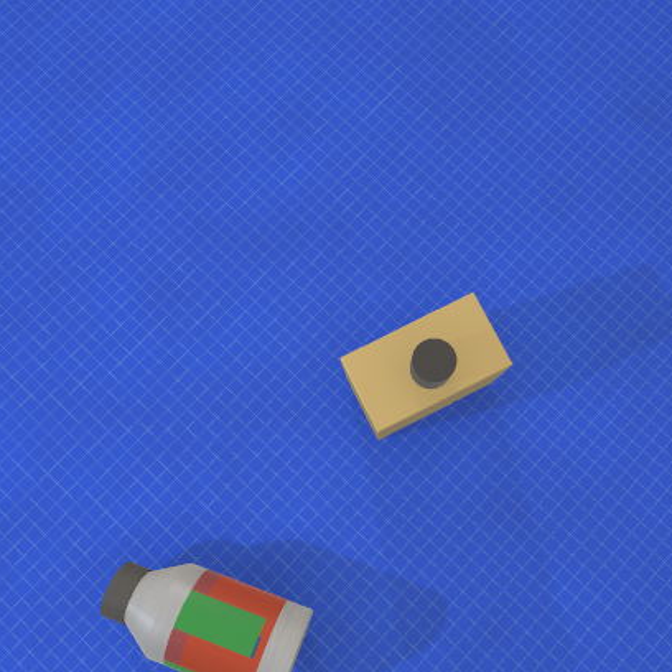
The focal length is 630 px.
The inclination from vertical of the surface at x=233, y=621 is 62 deg.
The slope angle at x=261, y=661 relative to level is 1 deg.
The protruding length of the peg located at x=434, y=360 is 2.2 cm.
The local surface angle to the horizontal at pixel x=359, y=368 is 0 deg.
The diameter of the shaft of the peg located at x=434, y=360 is 2.1 cm.
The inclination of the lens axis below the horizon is 77 deg.
